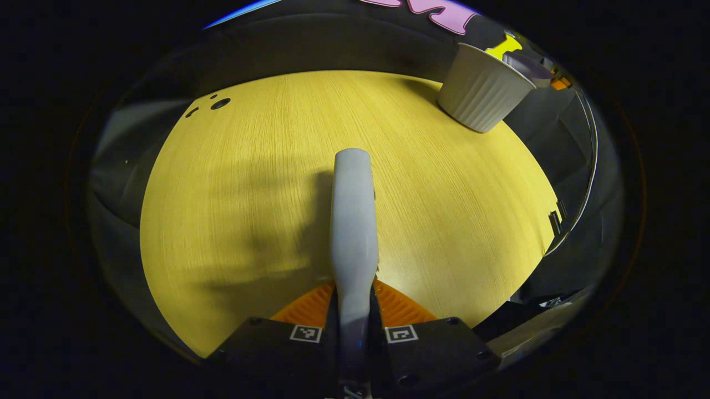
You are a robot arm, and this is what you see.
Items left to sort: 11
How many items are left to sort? There are 11 items left to sort.
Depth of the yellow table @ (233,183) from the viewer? 19.5 centimetres.
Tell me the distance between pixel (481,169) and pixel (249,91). Best guess: 55.2 centimetres.
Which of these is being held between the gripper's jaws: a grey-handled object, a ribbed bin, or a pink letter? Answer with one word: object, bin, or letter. Object
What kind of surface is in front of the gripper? It is a yellowish tabletop with a wood-grain pattern.
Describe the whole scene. A gripper with orange fingers and black-and-white square markers holds a long grey object upright in the middle of the view. Beyond it is a yellowish wood-grain surface with a ribbed, pale grey container near the far right edge. The surroundings are mostly dark, with some pink and yellow shapes at the top.
